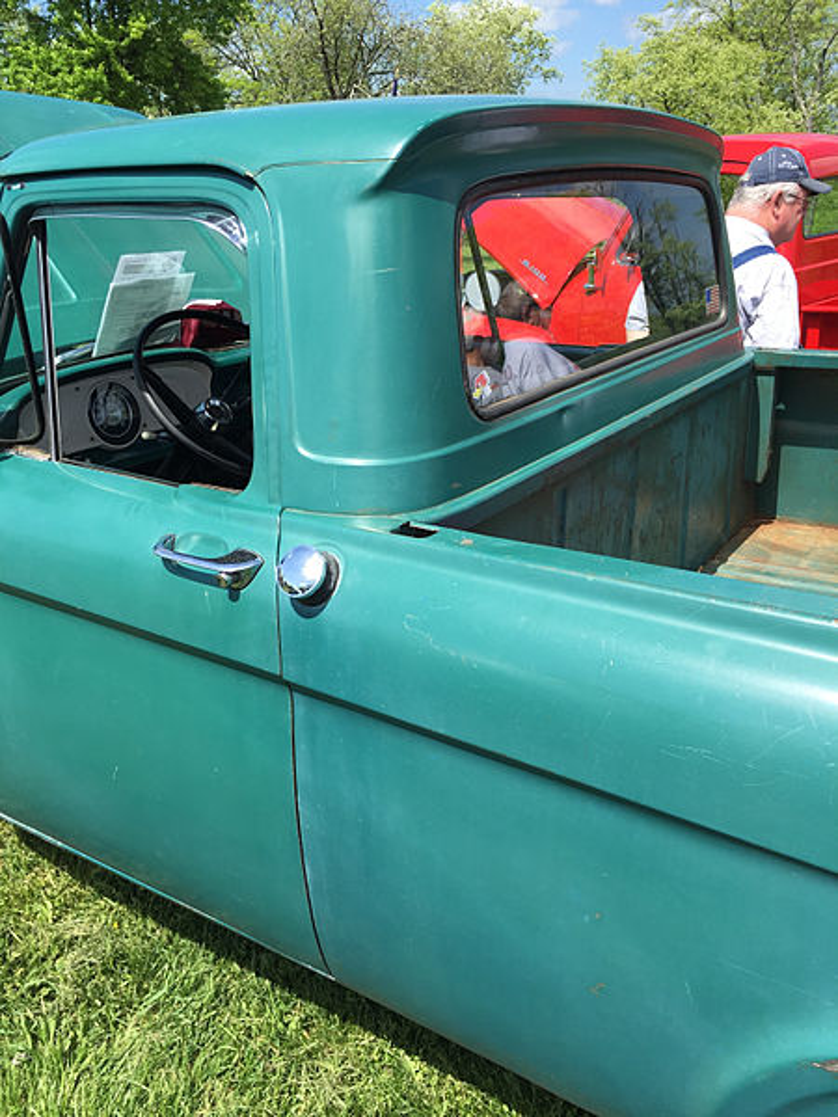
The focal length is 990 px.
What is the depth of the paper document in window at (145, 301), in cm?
216.8
